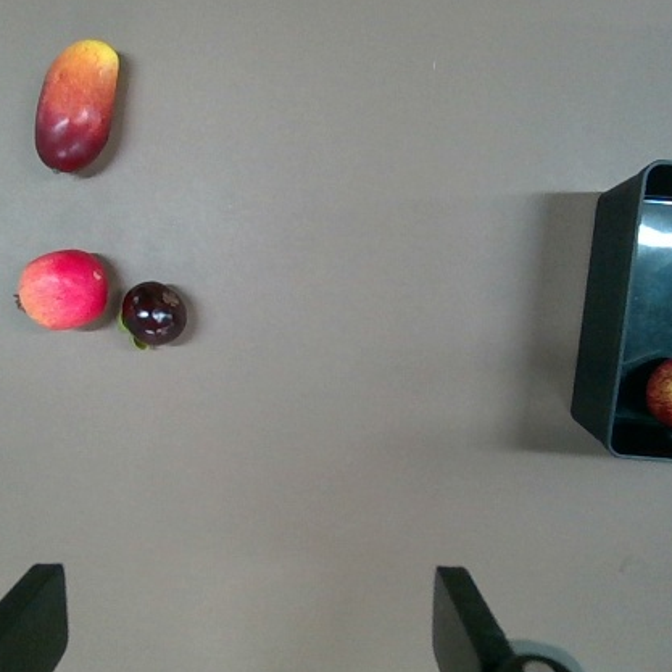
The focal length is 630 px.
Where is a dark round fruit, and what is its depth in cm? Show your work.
Location: (152, 316)
Edges: (130, 290), (177, 336)
Apparent size = √((177 - 130)² + (336 - 290)²) = 66 px
True size ≈ 6.0 cm
Distance from the camera = focal length × true size / apparent size = 630 × 6.0 / 66 = 57.3 cm
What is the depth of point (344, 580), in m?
0.644
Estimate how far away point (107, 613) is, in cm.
66.2
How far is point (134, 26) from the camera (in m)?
0.590
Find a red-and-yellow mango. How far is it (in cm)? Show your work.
Location: (78, 94)
Edges: (65, 172), (85, 41)
Apparent size = √((85 - 65)² + (172 - 41)²) = 133 px
True size ≈ 11.5 cm
Distance from the camera = focal length × true size / apparent size = 630 × 11.5 / 133 = 54.5 cm
